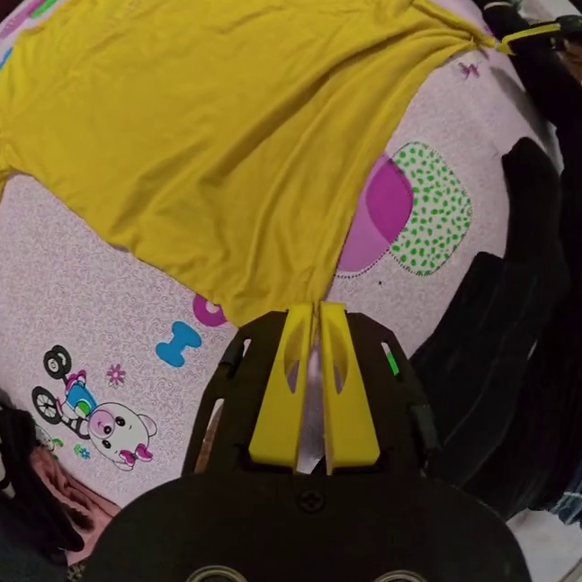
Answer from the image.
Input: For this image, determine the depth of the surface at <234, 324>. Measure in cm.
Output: Looks like 21.4 centimeters.
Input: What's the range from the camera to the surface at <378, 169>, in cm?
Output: Somewhere near 21.5 centimeters.
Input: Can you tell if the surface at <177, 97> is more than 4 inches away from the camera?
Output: Yes
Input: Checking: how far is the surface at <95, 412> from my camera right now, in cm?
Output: The surface at <95, 412> sits about 20.7 centimeters away.
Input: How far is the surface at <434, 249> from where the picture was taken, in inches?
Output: 9.2 inches.
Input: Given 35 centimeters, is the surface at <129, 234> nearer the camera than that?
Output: Yes
